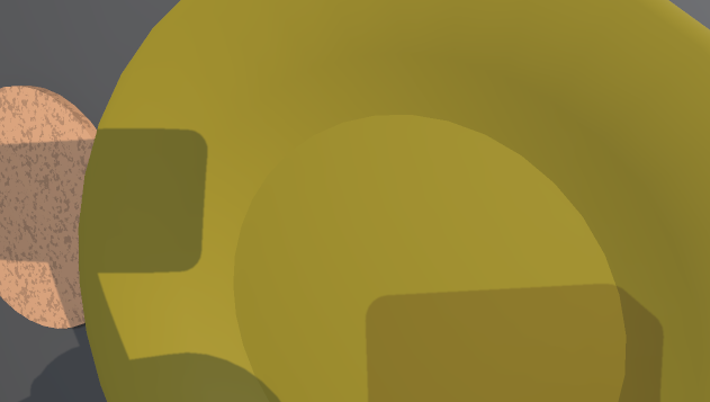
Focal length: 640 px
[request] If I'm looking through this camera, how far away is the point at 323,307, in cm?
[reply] 17.7 cm
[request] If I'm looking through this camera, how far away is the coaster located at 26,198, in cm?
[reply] 22.7 cm
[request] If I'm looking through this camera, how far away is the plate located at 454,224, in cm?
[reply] 15.4 cm
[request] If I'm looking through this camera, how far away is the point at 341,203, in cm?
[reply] 16.8 cm
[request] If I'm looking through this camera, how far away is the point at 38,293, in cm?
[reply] 23.4 cm
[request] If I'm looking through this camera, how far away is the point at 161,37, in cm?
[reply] 15.8 cm
